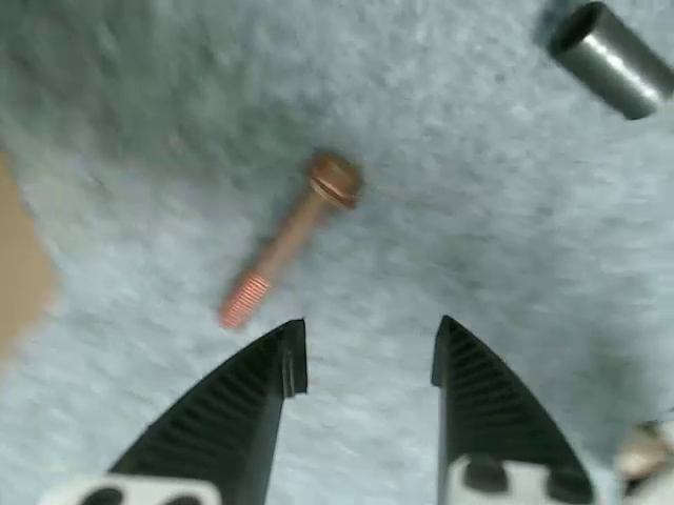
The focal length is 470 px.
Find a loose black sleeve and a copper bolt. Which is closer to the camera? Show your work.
Loose black sleeve: pixel (611, 58), depth ≈ 13.3 cm
Copper bolt: pixel (290, 237), depth ≈ 16.7 cm
Comparison: 13.3 < 16.7
Answer: loose black sleeve
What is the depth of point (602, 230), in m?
0.174
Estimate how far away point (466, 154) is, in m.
0.159
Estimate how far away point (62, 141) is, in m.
0.150
